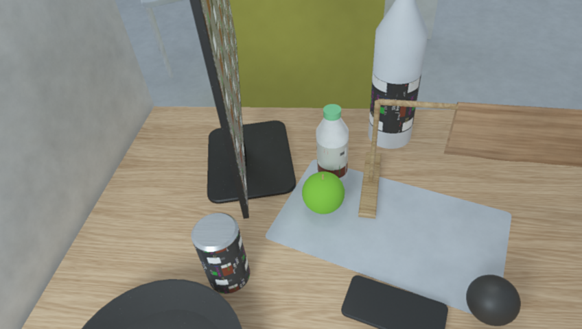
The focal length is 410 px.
depth at the ball at column 493, row 300 (mm) = 526
the spot at column 136, row 306 depth estimate (mm) = 599
nearest to cam (the spot at column 514, row 55|the can at column 221, row 252) = can at column 221, row 252
measured distance the bottle at column 332, row 142 to the ball at column 493, row 300 (mm) = 333
range offset the bottle at column 332, row 142 behind the phone at column 391, row 306 (mm) = 115
range the phone at column 391, row 306 to the can at column 221, row 252 (mm) = 255
